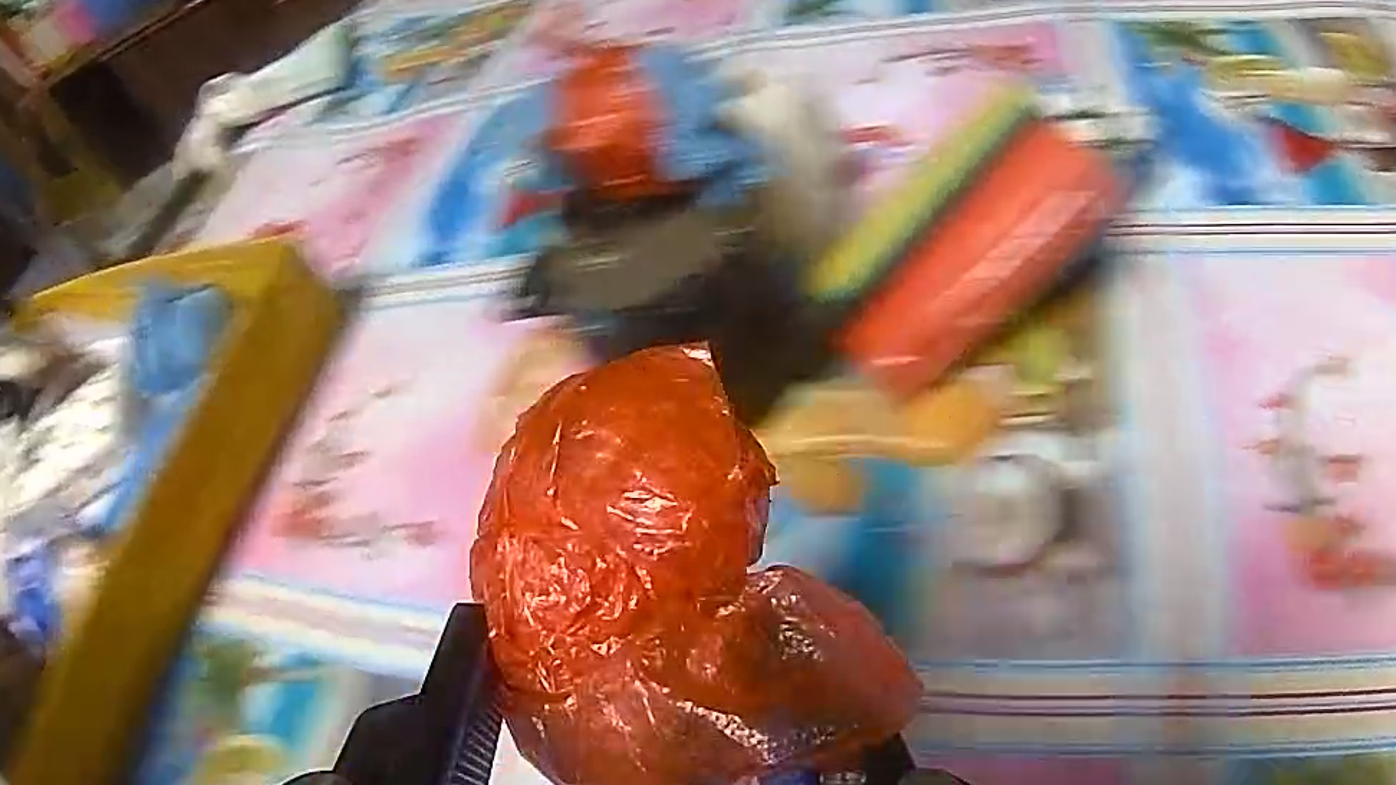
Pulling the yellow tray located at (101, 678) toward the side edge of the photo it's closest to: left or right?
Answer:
left
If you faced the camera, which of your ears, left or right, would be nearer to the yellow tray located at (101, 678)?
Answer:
right
